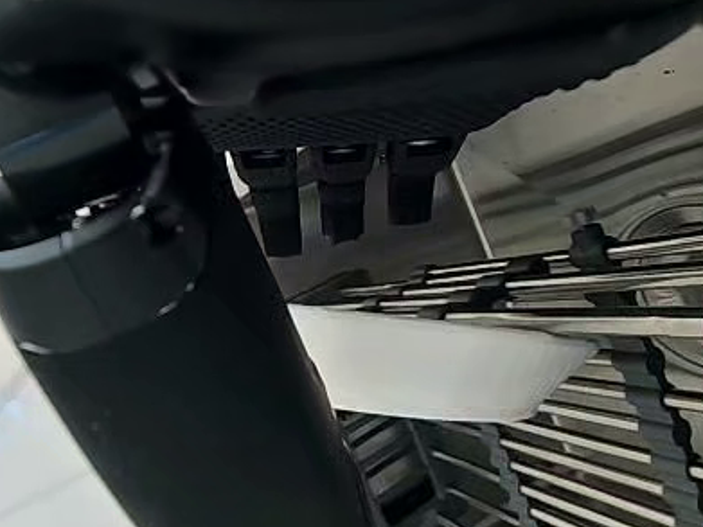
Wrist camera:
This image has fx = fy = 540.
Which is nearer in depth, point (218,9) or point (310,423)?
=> Looks like point (218,9).
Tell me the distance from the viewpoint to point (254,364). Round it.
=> I'd say 7 centimeters.
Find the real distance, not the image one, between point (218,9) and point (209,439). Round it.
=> Around 5 centimeters.
